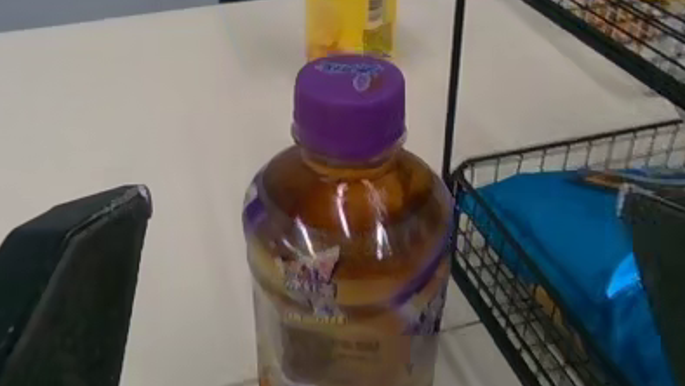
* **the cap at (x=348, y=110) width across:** 3cm.
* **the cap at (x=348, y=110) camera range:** 17cm.
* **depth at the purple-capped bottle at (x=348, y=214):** 18cm.
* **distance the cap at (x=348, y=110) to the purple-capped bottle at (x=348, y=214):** 3cm.
